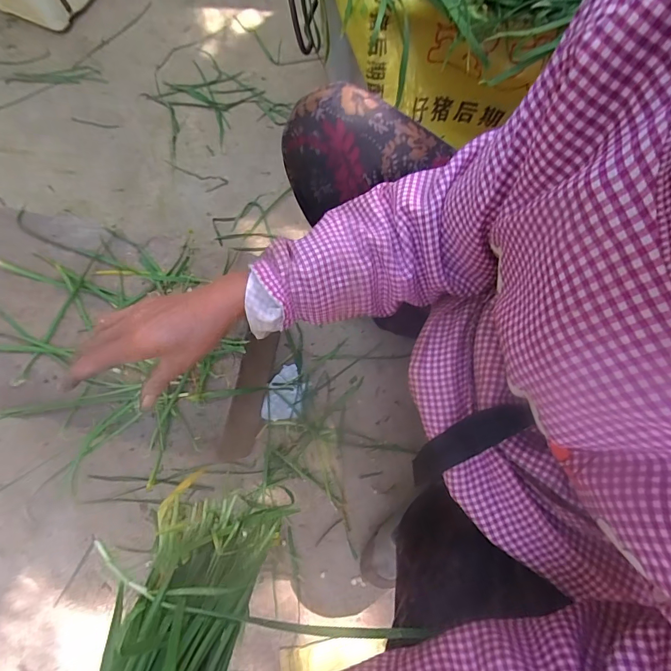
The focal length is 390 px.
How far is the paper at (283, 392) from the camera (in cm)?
72.2
